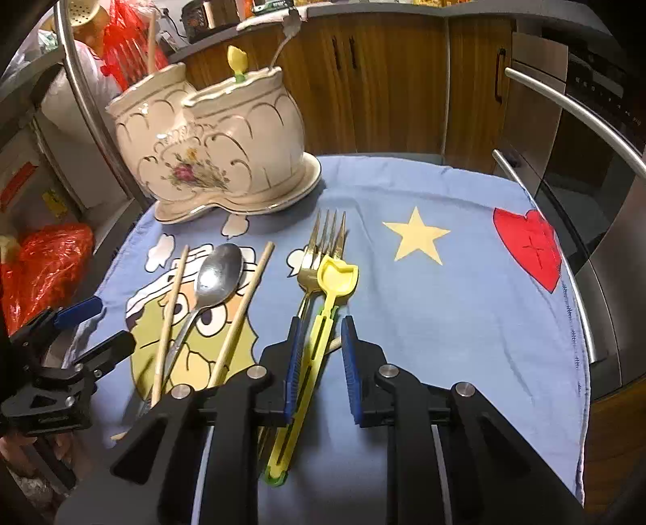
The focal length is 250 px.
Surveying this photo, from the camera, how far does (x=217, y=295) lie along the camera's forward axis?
0.166m

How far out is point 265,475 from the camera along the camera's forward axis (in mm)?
89

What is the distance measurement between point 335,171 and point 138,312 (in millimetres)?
230

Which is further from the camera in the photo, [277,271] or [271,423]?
[277,271]

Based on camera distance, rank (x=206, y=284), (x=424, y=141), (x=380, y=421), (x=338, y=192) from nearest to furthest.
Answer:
1. (x=380, y=421)
2. (x=206, y=284)
3. (x=338, y=192)
4. (x=424, y=141)

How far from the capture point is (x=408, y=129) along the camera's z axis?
0.914 m

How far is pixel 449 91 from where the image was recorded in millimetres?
715

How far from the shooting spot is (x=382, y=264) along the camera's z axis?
6.47 inches

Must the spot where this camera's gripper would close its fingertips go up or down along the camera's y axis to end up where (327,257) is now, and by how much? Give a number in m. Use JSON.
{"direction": "up", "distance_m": 0.041}

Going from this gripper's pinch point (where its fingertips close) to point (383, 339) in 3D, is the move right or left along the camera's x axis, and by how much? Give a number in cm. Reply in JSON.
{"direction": "right", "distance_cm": 3.4}

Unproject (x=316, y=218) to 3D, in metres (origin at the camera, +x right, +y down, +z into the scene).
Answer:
(-0.003, -0.039, 0.202)

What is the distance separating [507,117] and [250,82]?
0.596 m

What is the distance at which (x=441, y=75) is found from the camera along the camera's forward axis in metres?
0.675

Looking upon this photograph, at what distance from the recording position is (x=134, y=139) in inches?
5.47

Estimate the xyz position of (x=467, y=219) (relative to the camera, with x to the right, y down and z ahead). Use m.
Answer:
(0.119, -0.037, 0.175)

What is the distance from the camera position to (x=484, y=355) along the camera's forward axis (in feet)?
0.369

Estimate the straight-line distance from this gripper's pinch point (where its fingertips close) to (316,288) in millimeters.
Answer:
35

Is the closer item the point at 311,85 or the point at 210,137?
the point at 210,137

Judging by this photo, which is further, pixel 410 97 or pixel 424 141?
pixel 424 141

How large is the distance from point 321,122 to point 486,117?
687 millimetres

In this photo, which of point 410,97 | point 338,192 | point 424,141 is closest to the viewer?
point 338,192

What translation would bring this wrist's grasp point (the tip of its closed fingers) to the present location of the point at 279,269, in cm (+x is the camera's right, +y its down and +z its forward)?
(-3.1, -3.4, 5.0)

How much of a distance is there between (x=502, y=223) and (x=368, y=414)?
19.1 cm

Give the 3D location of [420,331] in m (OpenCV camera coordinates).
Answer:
(0.057, 0.038, 0.131)

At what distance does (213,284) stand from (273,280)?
4.5 cm

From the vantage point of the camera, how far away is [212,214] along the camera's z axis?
0.229 meters

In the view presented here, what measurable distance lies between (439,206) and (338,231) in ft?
0.291
